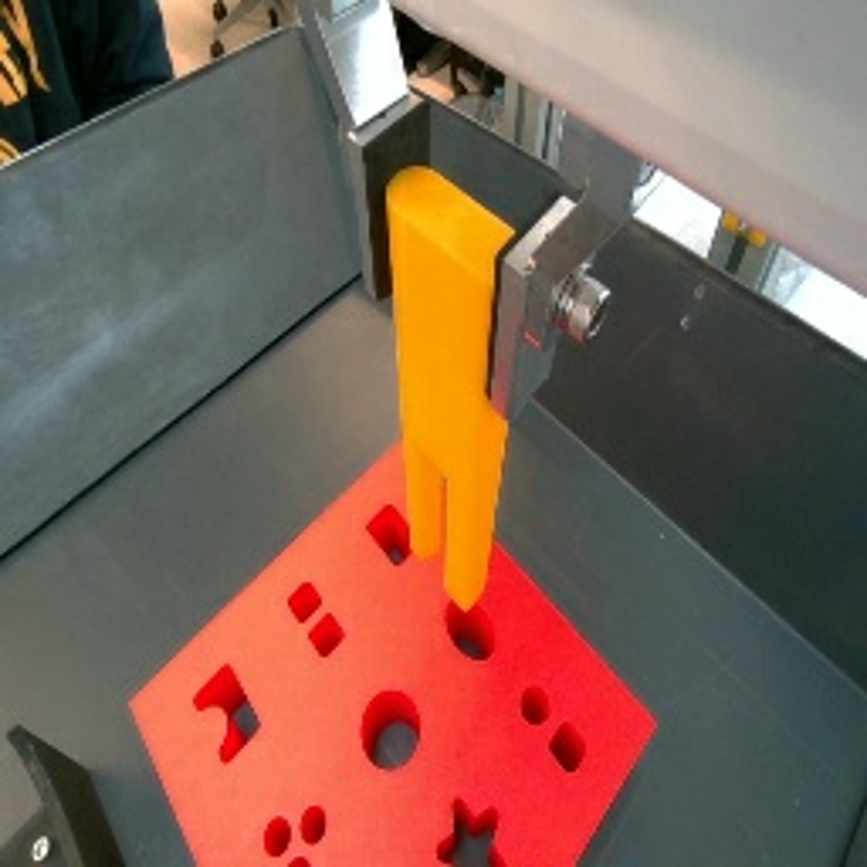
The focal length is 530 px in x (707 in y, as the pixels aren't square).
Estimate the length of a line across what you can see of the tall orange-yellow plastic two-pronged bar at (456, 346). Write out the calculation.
Actual span ≈ 13.8 cm
Edges: (446, 182), (474, 604)
Apparent span = √((474 − 446)² + (604 − 182)²) = 423 px
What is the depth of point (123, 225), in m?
0.476
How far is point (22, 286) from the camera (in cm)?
43.8
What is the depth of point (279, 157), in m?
0.546
